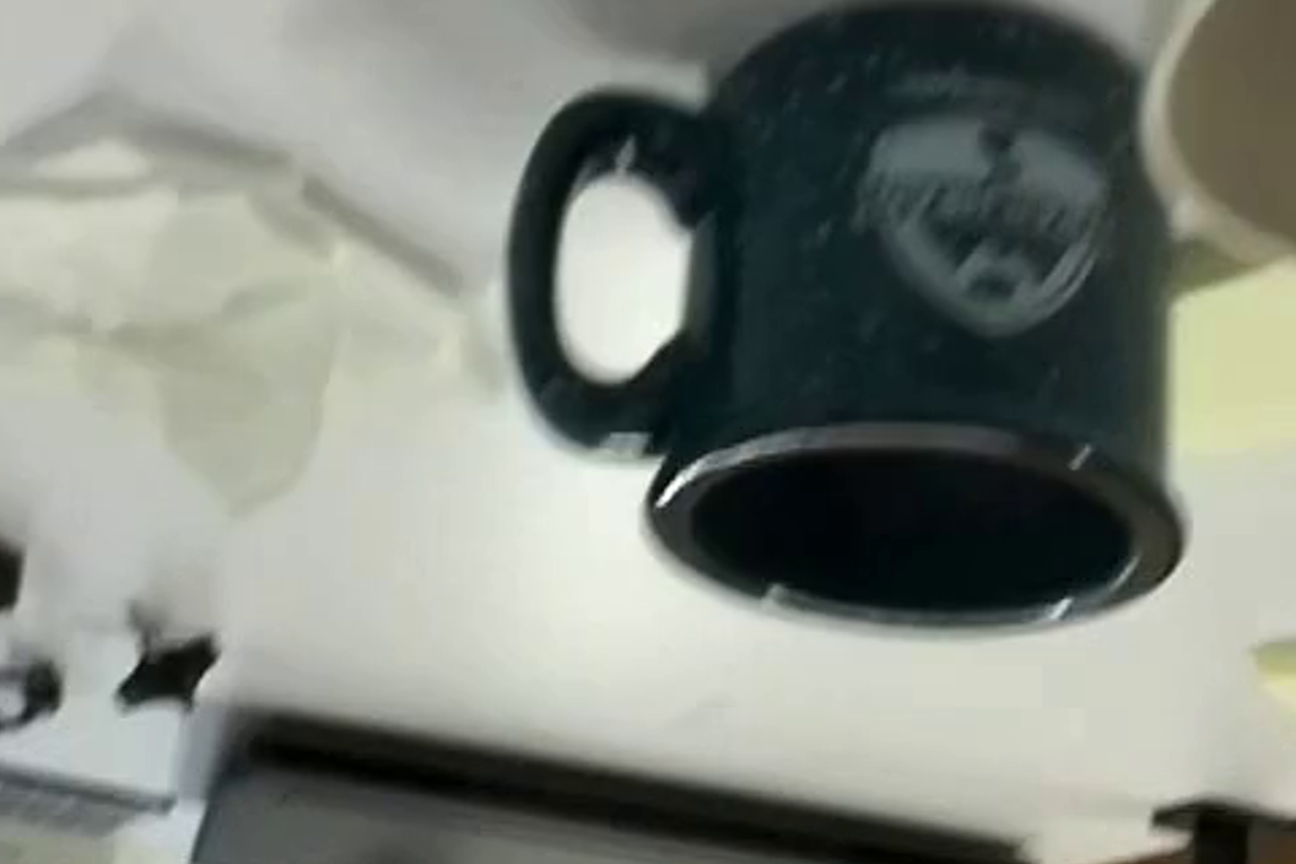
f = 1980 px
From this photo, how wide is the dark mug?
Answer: 11.9 cm
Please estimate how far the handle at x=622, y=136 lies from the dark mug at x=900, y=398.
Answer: 8.6 cm
